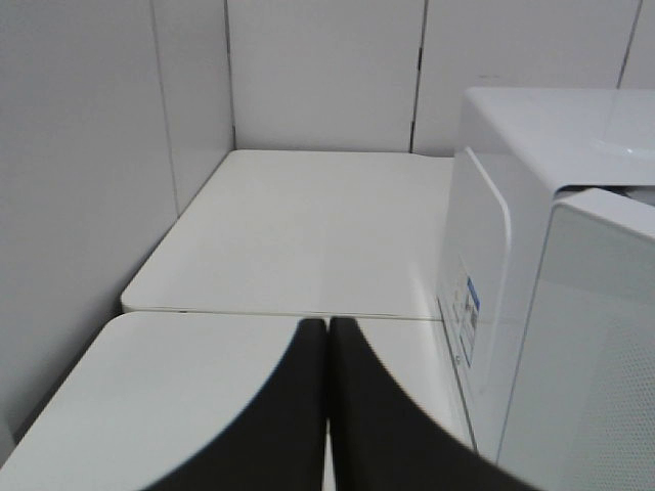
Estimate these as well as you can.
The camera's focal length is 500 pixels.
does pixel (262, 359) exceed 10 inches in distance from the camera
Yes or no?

Yes

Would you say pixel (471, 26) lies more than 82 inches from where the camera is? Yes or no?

No

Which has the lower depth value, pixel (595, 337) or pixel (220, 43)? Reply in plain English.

Measured from the camera, the closer of pixel (595, 337) and pixel (220, 43) is pixel (595, 337).

